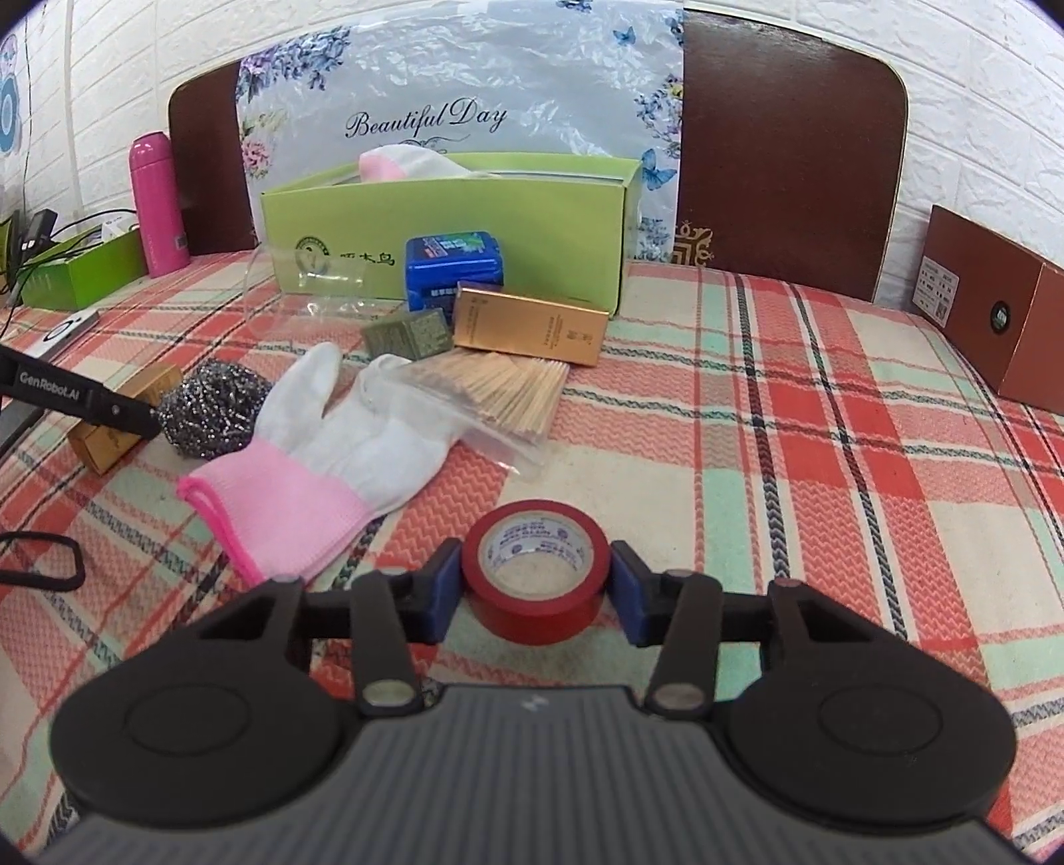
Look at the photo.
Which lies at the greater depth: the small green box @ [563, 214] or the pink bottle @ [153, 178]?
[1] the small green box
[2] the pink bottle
[2] the pink bottle
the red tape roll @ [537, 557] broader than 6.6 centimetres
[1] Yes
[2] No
[2] No
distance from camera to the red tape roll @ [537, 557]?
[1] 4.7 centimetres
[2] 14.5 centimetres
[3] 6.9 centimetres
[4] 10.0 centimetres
[2] 14.5 centimetres
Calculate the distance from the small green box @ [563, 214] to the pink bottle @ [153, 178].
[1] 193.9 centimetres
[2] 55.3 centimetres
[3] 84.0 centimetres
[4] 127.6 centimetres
[2] 55.3 centimetres
